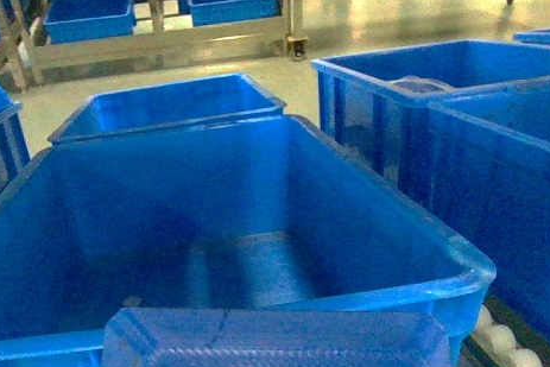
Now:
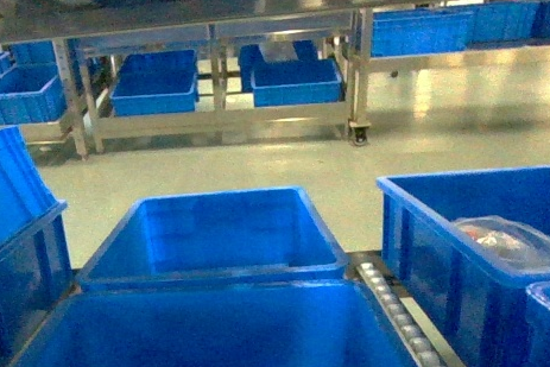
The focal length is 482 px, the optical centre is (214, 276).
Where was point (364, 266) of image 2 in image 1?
hidden
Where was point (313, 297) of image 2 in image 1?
[257, 130]
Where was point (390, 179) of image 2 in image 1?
[324, 60]
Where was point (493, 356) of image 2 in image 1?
[408, 175]
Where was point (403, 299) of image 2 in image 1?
hidden
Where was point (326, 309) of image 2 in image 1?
[268, 140]
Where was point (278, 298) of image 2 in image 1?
[228, 134]
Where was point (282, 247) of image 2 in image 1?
hidden
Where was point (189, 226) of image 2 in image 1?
[142, 118]
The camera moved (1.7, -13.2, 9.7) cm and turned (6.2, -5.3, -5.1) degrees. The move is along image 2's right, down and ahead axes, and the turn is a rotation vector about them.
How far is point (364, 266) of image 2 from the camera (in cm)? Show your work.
Same point in image 1: hidden, so can't triangulate
Depth ≈ 97.4 cm
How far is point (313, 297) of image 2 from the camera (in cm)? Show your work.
Same point in image 1: (257, 130)
Lens distortion: small
Corrected for the turn = (257, 130) rotated by (-6.2, 5.3, 5.1) degrees = (311, 190)
Parallax in y = 190 - 297 = -107 px
Pixels from centre = 190 - 276 = -86 px
Depth = (focal length · move down - pixels from centre · move ahead) / parallax = (482 · (-13.2) - (-86) · 9.7) / (-107) = (-6362.4 - (-834.2)) / (-107) = -5528.2 / (-107) = 51.7 cm
